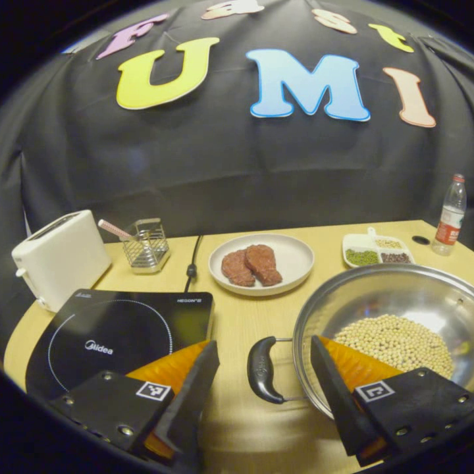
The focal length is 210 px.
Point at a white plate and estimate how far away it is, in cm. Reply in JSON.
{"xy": [293, 252], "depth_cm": 45.8}
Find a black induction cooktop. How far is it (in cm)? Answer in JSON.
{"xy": [115, 330], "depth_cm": 20.2}
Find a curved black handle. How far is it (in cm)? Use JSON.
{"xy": [261, 369], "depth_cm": 14.6}
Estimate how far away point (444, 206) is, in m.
0.380
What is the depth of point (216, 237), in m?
0.582
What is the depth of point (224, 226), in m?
0.621
